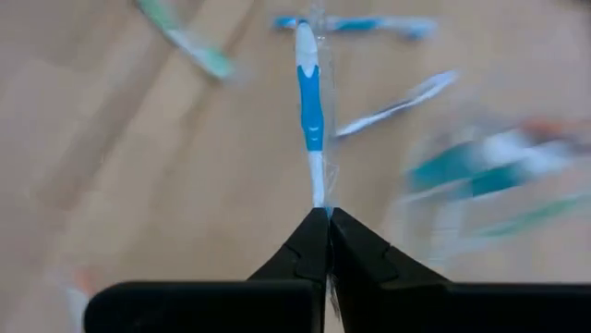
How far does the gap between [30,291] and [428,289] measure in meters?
0.252

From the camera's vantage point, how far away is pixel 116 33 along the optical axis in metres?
0.257

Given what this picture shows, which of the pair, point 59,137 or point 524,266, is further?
point 524,266

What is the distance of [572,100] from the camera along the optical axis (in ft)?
1.287

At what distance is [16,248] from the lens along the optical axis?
19.7 centimetres

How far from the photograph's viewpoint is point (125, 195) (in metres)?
0.223

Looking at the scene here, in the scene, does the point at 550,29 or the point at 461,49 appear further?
the point at 550,29

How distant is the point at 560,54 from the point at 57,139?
0.596 m

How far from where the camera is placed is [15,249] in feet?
0.645

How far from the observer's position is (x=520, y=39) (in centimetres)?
40.1

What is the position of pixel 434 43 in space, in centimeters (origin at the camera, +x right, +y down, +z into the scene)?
(16.5, -14.8, 35.6)

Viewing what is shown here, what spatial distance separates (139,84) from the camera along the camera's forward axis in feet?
0.819

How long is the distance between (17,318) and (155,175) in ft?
0.392

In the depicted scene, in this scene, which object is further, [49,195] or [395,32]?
[395,32]

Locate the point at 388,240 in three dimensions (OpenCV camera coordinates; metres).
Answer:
(0.082, 0.065, 0.268)

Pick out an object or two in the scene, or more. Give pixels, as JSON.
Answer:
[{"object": "wrapped blue-and-white toothbrush", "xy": [310, 102]}]

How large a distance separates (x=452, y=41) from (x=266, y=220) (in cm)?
31.8

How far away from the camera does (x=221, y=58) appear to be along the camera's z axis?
0.272 meters
